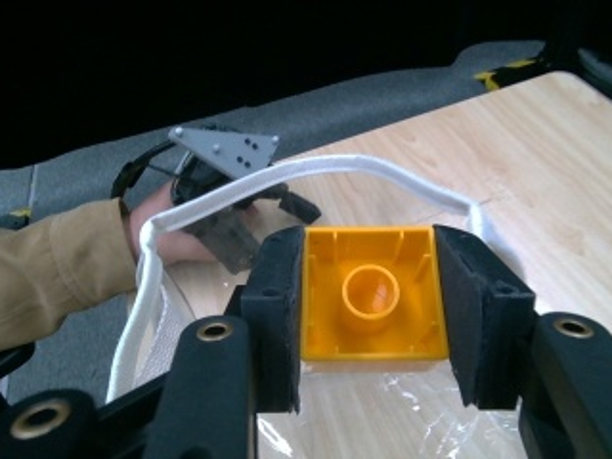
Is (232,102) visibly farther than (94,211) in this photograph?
Yes

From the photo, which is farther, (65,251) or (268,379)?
(65,251)

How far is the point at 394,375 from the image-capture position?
327mm

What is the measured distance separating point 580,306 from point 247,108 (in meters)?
1.345

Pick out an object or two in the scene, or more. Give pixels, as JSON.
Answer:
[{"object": "orange brick", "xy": [371, 305]}]

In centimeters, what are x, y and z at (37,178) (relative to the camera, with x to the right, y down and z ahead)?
(-94.2, -17.8, 151.4)

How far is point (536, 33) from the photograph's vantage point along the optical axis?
1440 mm

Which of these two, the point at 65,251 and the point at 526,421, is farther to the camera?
the point at 65,251

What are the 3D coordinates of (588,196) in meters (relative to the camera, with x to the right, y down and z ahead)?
(0.287, -0.034, 0.404)

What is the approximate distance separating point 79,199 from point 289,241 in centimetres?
152.6

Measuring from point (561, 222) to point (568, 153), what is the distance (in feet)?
0.335

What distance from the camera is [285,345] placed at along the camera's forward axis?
0.243 ft

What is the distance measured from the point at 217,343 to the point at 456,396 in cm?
29.7

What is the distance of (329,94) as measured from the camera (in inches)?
58.52

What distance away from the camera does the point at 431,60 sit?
4.657ft

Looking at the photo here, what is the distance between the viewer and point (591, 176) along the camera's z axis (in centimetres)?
41.8

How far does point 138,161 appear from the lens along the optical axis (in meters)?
0.368

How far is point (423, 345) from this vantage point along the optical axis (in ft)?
0.307
